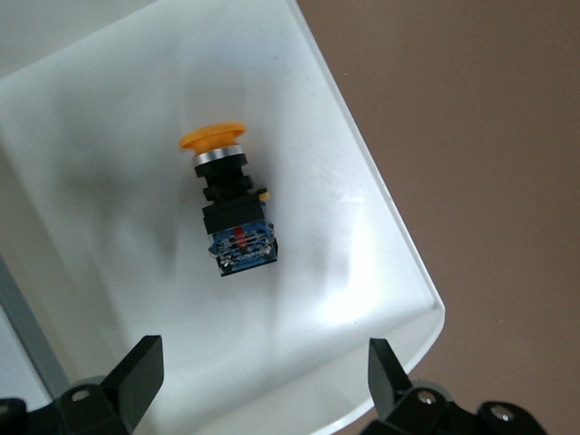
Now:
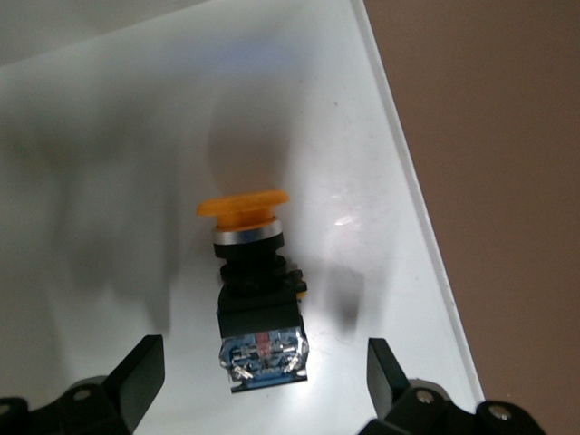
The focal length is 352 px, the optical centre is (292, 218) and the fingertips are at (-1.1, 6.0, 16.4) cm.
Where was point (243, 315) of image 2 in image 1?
[221, 214]
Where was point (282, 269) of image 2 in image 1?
[246, 179]
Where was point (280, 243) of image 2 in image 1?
[243, 161]
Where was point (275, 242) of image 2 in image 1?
[239, 160]
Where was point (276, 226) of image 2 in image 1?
[238, 148]
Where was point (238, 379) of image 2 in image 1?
[226, 267]
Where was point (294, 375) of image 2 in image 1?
[267, 258]
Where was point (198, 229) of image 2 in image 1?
[186, 166]
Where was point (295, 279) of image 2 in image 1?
[259, 188]
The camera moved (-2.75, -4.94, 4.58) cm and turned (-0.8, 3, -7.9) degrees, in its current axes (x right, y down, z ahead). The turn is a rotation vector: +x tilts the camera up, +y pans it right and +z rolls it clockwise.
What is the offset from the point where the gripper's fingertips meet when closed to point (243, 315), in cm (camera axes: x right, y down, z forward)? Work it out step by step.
In image 1: (221, 214)
Lens distortion: small
With the camera's turn undone = (221, 214) rotated by (0.8, -3, 7.9) degrees = (203, 198)
Shift in y = 198 - 315 = -117 px
Pixels from centre = 198 - 218 = -20 px
Depth = (focal length * move down - pixels from centre * move ahead) / shift = (352 * (-4.94) - (-20) * 4.58) / (-117) = (-1738.88 - (-91.6)) / (-117) = -1647.28 / (-117) = 14.1 cm
Right of the camera = (x - centre x) * depth / focal length = (243 - 292) * 14.1 / 352 = -2.0 cm
Down from the camera = (y - centre y) * depth / focal length = (315 - 218) * 14.1 / 352 = 3.9 cm
From the fingertips = (right, down, depth) - fingertips = (-2.0, 3.9, 14.1) - (-1.1, 6.0, 16.4) = (-0.9, -2.1, -2.3) cm
Between the fingers? no
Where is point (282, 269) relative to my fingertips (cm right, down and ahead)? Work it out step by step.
In image 1: (246, 179)
Lens distortion: small
With the camera's turn undone = (246, 179) rotated by (0.8, -3, 7.9) degrees = (233, 166)
Shift in y = 166 - 269 = -103 px
Pixels from centre = 166 - 218 = -52 px
Depth = (focal length * move down - pixels from centre * move ahead) / shift = (352 * (-4.94) - (-52) * 4.58) / (-103) = (-1738.88 - (-238.16)) / (-103) = -1500.72 / (-103) = 14.6 cm
Right of the camera = (x - centre x) * depth / focal length = (282 - 292) * 14.6 / 352 = -0.4 cm
Down from the camera = (y - centre y) * depth / focal length = (269 - 218) * 14.6 / 352 = 2.1 cm
From the fingertips = (right, down, depth) - fingertips = (-0.4, 2.1, 14.6) - (-1.1, 6.0, 16.4) = (0.7, -3.9, -1.8) cm
Between the fingers? no
